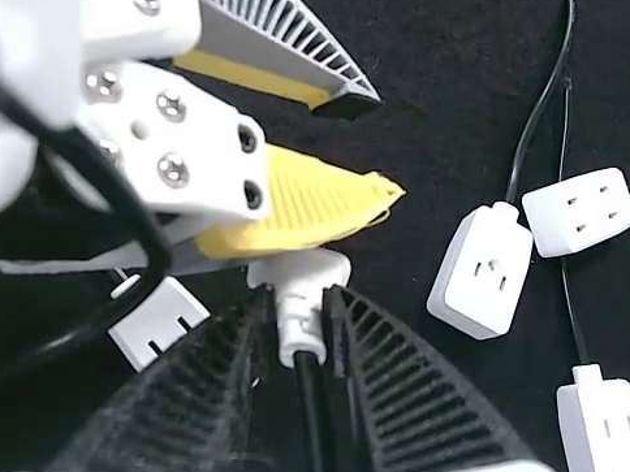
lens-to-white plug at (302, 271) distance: 136 mm
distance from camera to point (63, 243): 92 mm
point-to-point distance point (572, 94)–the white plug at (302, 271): 206 mm
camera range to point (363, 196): 139 mm
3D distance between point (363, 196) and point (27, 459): 143 mm
